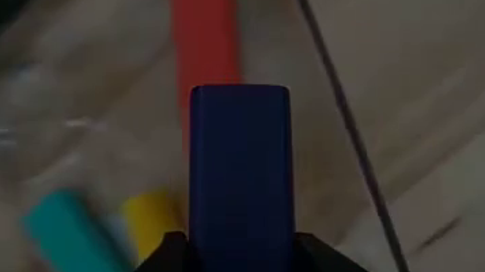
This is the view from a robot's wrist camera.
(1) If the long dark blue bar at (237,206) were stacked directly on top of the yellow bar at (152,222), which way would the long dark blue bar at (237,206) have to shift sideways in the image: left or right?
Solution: left
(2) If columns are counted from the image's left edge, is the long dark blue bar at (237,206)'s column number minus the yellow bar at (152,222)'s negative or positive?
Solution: positive
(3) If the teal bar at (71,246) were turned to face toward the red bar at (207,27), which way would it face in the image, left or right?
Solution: right
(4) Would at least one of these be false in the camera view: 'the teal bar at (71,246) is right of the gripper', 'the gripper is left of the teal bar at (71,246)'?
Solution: yes
